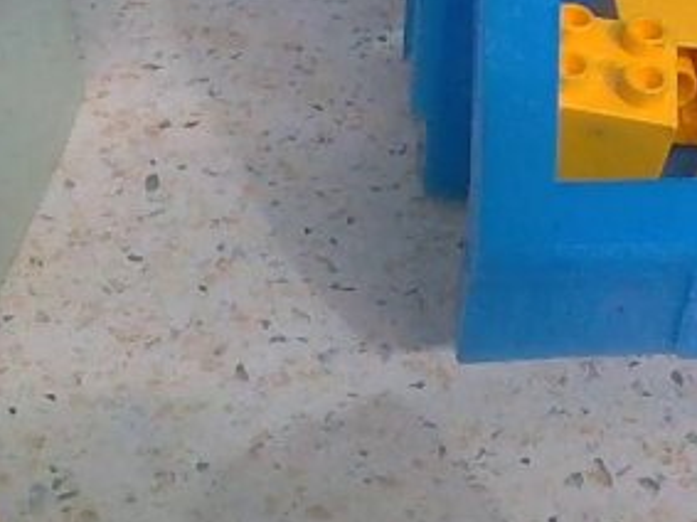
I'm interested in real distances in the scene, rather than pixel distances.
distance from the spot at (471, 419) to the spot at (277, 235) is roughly 0.06 meters
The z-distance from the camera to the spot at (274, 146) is 0.24 meters.
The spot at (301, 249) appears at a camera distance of 0.22 meters.
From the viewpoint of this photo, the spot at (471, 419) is 0.19 meters away.
